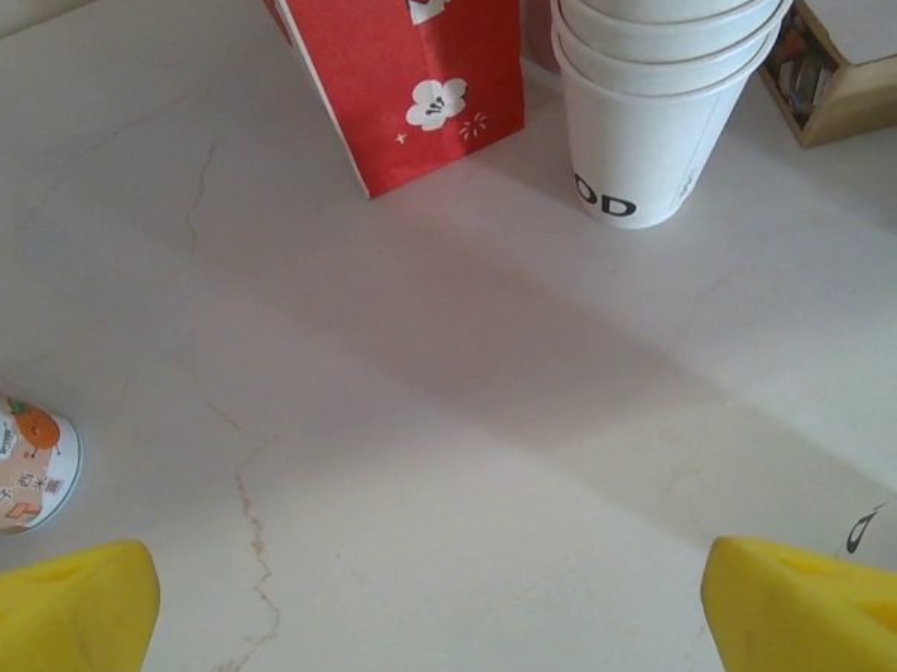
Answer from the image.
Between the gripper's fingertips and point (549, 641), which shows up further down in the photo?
Point (549, 641)
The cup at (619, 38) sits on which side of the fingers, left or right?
right
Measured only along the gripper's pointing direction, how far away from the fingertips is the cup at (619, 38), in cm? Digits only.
16.6
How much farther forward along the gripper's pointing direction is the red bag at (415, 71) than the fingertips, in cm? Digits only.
25.9
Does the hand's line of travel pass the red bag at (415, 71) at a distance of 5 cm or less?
No
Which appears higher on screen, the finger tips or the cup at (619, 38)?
The cup at (619, 38)
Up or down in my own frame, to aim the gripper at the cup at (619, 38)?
up
